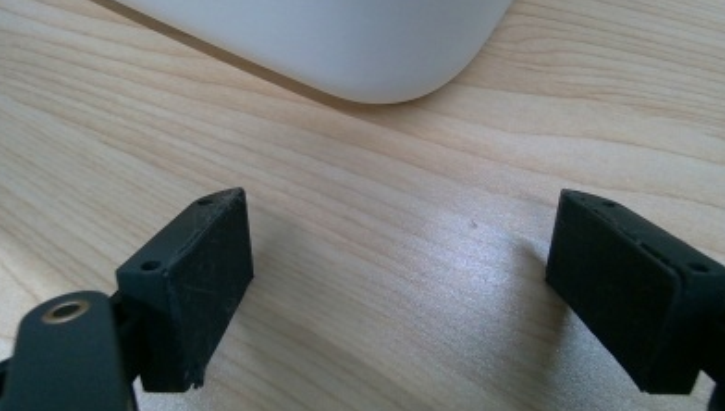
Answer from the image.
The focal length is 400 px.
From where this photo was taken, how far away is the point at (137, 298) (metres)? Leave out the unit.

0.054

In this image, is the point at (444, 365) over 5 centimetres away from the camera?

Yep.

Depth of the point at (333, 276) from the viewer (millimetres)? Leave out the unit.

102

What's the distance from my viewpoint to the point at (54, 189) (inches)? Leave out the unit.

4.4

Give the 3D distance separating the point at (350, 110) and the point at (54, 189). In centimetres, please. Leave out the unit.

8.8

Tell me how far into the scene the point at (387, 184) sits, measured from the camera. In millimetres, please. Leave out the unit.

114

